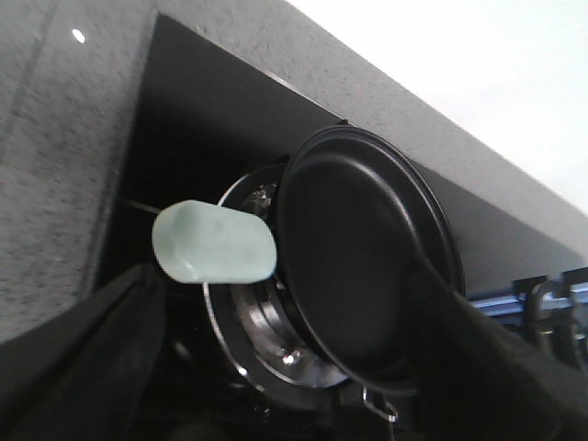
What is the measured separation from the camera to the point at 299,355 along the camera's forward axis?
305 millimetres

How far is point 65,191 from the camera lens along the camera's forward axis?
262 mm

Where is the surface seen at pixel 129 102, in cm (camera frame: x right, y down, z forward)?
(-11.2, -6.6, 30.7)

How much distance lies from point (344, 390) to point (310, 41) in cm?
33.2

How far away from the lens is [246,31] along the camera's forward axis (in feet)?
1.340

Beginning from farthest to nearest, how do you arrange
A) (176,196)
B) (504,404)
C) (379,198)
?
1. (379,198)
2. (176,196)
3. (504,404)

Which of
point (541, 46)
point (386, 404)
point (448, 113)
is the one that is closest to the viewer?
point (386, 404)

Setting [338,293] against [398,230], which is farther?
[398,230]

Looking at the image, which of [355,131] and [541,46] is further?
[541,46]

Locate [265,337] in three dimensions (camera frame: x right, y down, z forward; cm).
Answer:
(-1.9, 9.1, 29.7)

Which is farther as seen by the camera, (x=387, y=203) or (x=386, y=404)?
(x=387, y=203)

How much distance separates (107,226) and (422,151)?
1.278 feet

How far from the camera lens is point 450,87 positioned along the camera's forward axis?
0.546 meters

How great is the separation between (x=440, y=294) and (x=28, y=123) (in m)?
0.254

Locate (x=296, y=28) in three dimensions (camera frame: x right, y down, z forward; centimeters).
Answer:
(0.2, -17.2, 45.5)

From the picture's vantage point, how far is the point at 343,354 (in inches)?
10.66

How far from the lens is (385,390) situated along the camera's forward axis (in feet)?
0.831

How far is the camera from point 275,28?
435 millimetres

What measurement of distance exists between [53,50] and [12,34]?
0.023 m

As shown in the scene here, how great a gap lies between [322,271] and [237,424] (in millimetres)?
107

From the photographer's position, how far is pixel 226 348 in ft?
0.925

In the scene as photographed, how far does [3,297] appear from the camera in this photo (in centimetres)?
22.7

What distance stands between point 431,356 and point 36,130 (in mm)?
254
